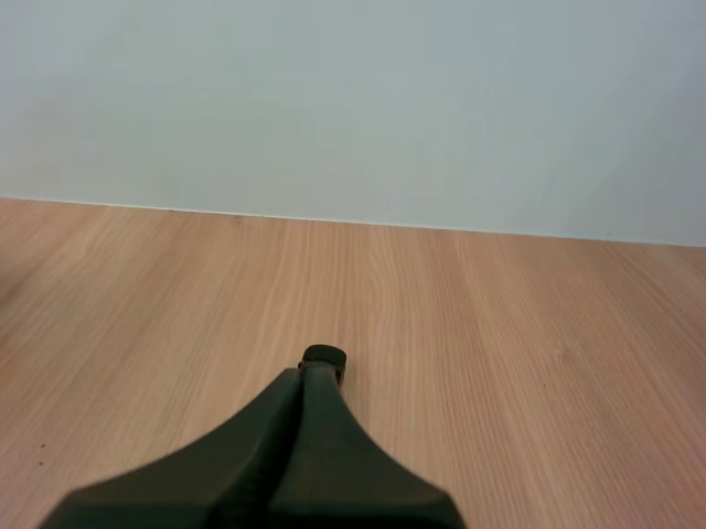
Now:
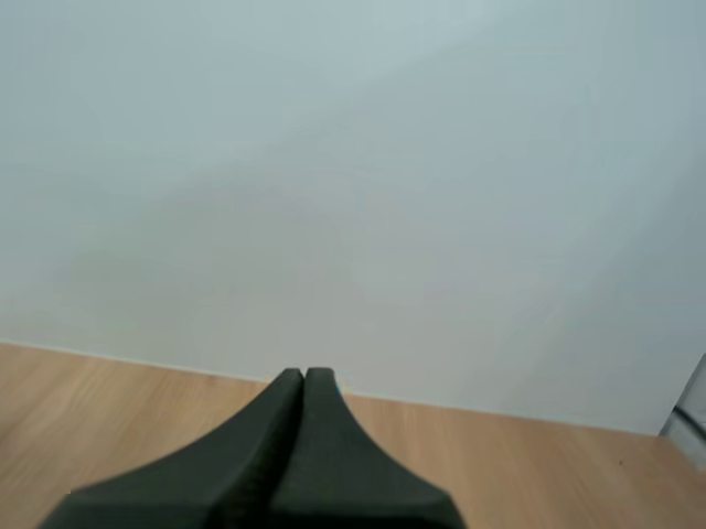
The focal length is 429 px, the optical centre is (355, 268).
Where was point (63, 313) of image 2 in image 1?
[65, 157]
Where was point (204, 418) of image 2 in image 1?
[235, 253]
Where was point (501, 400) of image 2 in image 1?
[566, 222]
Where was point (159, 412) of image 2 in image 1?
[185, 251]
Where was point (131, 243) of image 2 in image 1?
[119, 55]
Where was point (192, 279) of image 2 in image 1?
[198, 97]
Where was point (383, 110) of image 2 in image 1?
out of view
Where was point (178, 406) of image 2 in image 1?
[205, 244]
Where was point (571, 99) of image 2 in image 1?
out of view
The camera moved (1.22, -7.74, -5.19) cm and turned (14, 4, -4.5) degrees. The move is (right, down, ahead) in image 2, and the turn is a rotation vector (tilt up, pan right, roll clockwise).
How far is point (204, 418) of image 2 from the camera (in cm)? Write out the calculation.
Match in image 1: (235, 253)
Lens distortion: small
Without the rotation = (235, 253) rotated by (-14, -4, 4.5) degrees = (197, 349)
Shift in y = 349 - 418 = -69 px
Pixels from centre = 349 - 268 = 81 px
Depth = (focal length · move down - pixels from centre · move ahead) / shift = (429 · (-7.74) - 81 · (-5.19)) / (-69) = (-3320.46 - (-420.39)) / (-69) = -2900.07 / (-69) = 42.0 cm
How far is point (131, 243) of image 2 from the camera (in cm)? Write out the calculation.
Match in image 1: (119, 55)
Lens distortion: small
Without the rotation = (119, 55) rotated by (-14, -4, 4.5) degrees = (115, 151)
Shift in y = 151 - 243 = -92 px
Pixels from centre = 151 - 268 = -117 px
Depth = (focal length · move down - pixels from centre · move ahead) / shift = (429 · (-7.74) - (-117) · (-5.19)) / (-92) = (-3320.46 - 607.23) / (-92) = -3927.69 / (-92) = 42.7 cm
